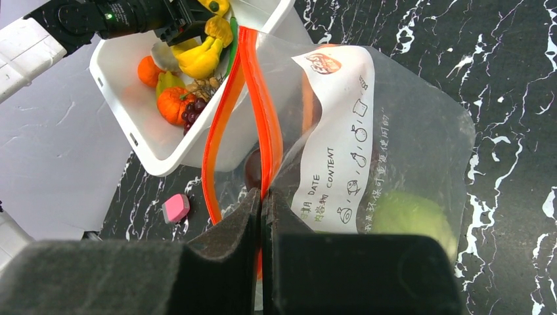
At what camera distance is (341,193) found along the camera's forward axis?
6.24 inches

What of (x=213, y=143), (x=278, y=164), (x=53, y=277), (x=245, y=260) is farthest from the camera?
(x=213, y=143)

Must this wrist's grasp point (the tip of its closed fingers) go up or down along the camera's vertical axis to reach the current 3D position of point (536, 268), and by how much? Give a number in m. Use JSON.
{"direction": "down", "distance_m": 0.086}

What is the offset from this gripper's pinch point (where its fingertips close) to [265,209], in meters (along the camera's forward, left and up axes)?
(-0.030, -0.003, -0.004)

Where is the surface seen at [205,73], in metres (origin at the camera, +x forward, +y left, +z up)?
(0.537, 0.138, 0.165)

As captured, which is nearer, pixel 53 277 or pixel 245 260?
pixel 53 277

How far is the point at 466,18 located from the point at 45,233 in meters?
0.886

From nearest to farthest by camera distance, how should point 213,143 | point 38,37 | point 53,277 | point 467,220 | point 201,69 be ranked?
1. point 53,277
2. point 213,143
3. point 467,220
4. point 38,37
5. point 201,69

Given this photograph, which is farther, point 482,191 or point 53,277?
point 482,191

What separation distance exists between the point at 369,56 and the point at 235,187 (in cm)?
35.5

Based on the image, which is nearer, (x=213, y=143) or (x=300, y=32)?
(x=213, y=143)

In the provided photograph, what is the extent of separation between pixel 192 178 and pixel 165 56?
0.923ft

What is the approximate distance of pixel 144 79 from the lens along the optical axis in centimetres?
61.8

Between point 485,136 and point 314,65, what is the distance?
0.261 metres

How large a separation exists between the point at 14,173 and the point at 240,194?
47.3cm

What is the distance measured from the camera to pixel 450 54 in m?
0.361

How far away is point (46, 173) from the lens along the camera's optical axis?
0.605 m

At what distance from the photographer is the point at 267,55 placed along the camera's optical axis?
6.62 inches

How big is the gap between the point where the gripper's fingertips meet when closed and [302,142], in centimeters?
3.4

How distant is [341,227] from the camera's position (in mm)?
158

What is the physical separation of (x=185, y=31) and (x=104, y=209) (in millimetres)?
491

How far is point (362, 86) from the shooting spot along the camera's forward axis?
0.568ft

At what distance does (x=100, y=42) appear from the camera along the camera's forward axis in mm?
587

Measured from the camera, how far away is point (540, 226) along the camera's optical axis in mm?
276

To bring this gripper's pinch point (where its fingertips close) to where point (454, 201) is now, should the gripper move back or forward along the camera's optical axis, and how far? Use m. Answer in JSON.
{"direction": "forward", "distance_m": 0.159}

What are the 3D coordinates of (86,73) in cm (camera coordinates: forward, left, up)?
(61.4, 41.9, 19.0)

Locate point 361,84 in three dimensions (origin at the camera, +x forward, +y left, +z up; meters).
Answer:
(0.173, -0.050, 0.046)
